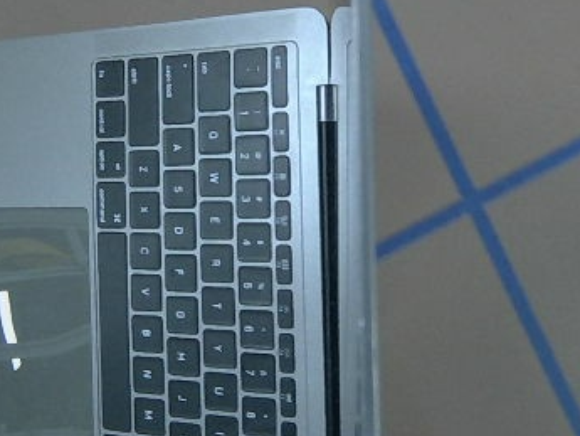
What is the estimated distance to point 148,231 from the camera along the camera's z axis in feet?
1.215

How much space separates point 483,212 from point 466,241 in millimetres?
19

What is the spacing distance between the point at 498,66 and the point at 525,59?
0.053 ft

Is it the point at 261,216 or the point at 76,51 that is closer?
the point at 261,216

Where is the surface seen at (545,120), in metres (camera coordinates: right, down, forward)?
(0.145, -0.055, 0.437)

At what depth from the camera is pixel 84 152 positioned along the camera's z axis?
377 mm

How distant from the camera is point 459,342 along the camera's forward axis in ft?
1.444

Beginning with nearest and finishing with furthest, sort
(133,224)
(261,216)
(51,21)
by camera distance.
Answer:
(261,216) < (133,224) < (51,21)

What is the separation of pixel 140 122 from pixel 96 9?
0.323ft

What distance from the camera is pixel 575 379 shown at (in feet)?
1.459

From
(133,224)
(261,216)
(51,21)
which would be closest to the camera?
(261,216)

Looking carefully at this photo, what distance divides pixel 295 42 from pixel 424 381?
209 millimetres

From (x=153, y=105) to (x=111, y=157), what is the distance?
0.033 metres

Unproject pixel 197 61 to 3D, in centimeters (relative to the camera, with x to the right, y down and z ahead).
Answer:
(-4.2, -7.2, 35.5)

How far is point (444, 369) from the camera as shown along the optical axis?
0.440 metres

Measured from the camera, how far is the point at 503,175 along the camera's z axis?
1.435 ft

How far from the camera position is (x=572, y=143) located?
438 mm

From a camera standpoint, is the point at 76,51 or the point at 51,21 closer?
the point at 76,51

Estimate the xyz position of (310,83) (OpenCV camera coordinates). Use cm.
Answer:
(0.9, -5.9, 33.9)

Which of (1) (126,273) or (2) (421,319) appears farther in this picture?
(2) (421,319)

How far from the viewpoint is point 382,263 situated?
17.13 inches

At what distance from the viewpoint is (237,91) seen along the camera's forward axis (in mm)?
351

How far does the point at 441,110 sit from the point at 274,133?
129 millimetres
